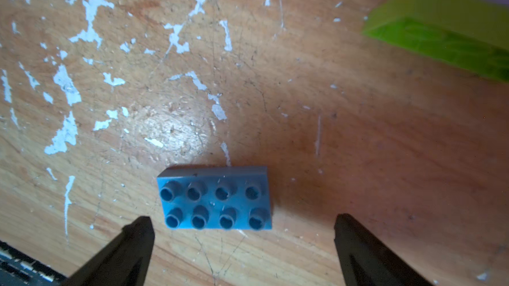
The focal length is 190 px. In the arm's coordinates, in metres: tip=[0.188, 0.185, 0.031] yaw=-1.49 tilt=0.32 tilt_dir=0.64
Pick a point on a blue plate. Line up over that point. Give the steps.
Blue plate: pixel (215, 201)
Going straight down, the gripper lands at: (247, 211)
Error right in the image ≈ -0.019 m
Error up in the image ≈ 0.004 m
Image right, in the arm's axes = (cos(yaw), sin(yaw)) = (cos(-1.49), sin(-1.49)) = (0.081, -0.997)
Image up, in the arm's axes = (-sin(yaw), cos(yaw)) = (0.997, 0.081)
Move = error right · image right + error up · image up = -0.019 · (0.081, -0.997) + 0.004 · (0.997, 0.081) = (0.002, 0.019) m
Goal = tip + move = (0.188, 0.185) + (0.002, 0.019) = (0.190, 0.204) m
Length of the move = √(0.002² + 0.019²) = 0.019 m
Lined up before the move (within 0.02 m)? 0.019 < 0.02, so yes
